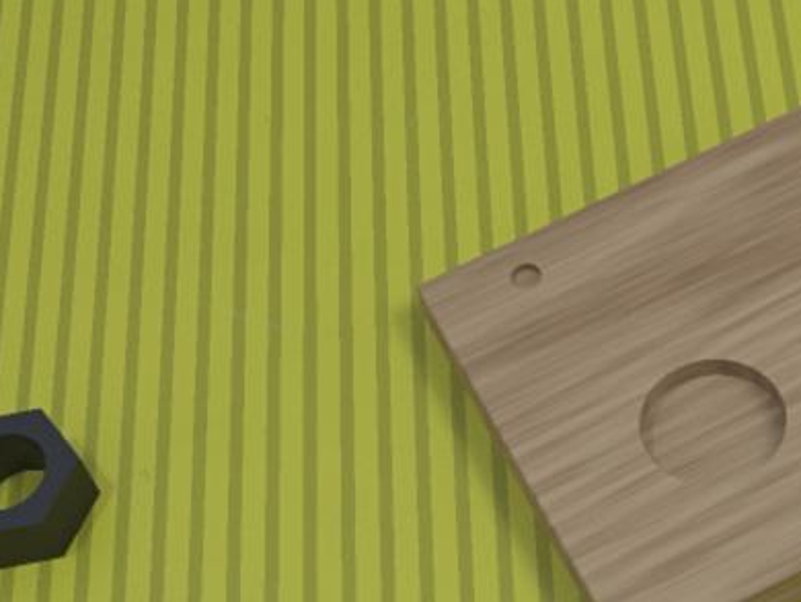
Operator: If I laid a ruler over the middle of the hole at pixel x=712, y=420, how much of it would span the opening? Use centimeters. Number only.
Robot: 4.1
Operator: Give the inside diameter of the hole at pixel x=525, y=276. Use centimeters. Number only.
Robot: 0.9
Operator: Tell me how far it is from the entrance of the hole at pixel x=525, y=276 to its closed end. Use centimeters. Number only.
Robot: 0.3
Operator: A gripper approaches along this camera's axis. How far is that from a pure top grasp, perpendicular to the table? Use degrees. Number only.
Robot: 37
